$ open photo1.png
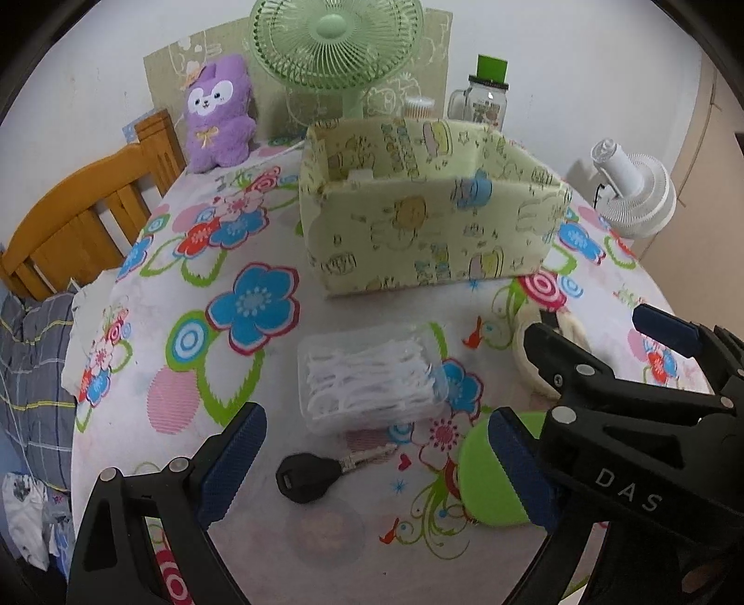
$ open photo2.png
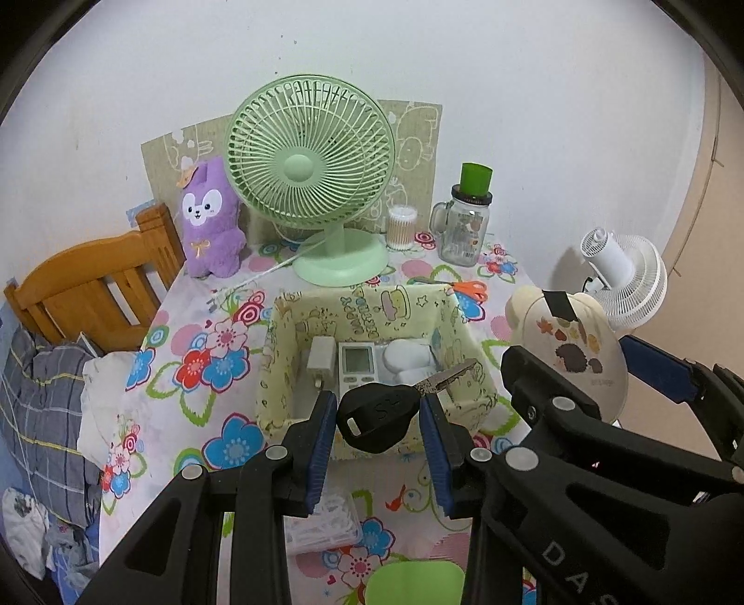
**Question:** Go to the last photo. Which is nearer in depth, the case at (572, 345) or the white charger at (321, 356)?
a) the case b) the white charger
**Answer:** a

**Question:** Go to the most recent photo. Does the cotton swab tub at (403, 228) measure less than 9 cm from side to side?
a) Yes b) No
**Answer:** a

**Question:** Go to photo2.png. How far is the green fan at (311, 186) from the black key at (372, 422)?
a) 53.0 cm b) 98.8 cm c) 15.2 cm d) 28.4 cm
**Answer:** d

